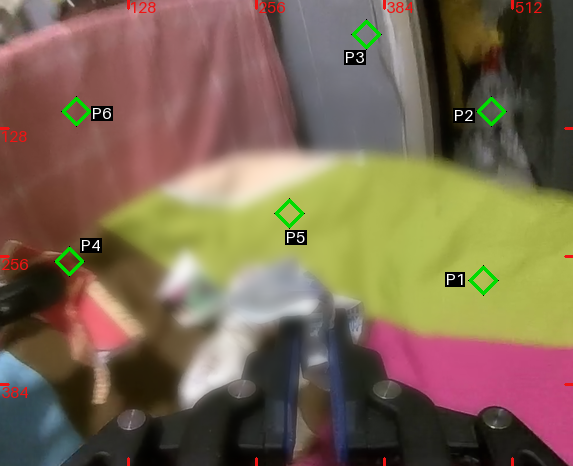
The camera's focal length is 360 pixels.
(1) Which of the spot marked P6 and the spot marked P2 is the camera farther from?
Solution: That would be the spot marked P2.
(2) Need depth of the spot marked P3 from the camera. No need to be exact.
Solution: The depth is 576 millimetres.
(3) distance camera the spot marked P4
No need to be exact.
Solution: I'd estimate 159 millimetres.
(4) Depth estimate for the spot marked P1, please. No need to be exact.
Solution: Maybe 183 millimetres.
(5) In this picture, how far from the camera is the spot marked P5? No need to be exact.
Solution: Its depth is about 304 millimetres.
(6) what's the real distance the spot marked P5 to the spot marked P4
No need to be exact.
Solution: Around 188 millimetres.
